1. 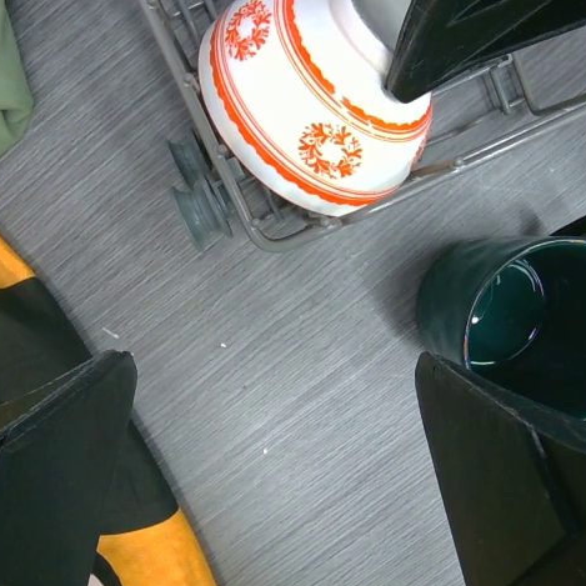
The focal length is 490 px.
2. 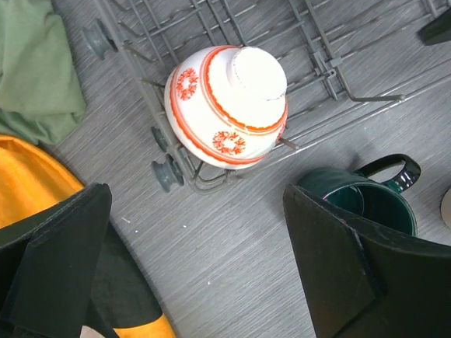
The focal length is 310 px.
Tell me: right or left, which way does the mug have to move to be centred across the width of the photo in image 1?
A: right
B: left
B
